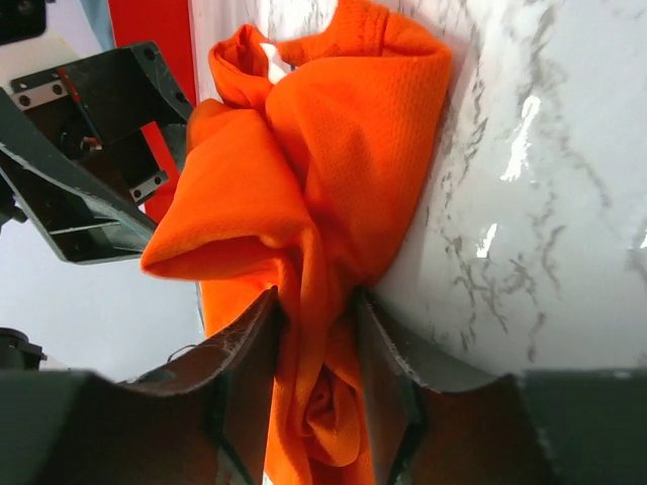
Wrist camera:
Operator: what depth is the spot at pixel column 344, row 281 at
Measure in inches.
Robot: 5.2
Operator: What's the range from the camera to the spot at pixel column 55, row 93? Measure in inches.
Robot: 9.1
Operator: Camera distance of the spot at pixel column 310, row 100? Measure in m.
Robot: 0.114
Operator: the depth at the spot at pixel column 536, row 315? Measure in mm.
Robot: 83
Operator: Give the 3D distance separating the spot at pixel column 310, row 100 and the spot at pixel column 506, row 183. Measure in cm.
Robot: 6.0
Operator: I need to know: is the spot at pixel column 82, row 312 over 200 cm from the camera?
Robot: no
